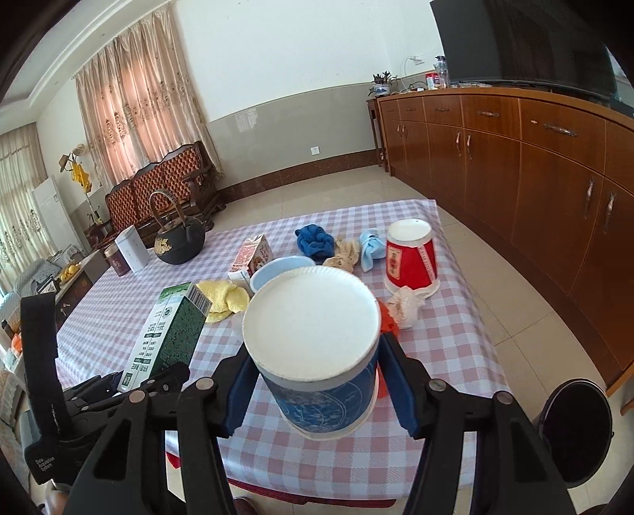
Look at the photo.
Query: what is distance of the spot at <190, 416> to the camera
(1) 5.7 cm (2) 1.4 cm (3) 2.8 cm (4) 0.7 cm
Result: (1)
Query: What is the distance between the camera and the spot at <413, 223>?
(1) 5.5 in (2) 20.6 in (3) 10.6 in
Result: (3)
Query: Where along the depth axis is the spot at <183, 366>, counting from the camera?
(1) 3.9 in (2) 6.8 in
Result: (2)
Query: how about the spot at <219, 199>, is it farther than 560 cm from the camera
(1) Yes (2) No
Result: (2)
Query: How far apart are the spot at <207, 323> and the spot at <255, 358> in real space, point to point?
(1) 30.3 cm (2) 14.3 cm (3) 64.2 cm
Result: (1)
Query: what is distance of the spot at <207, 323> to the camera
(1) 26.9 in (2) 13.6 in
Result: (2)
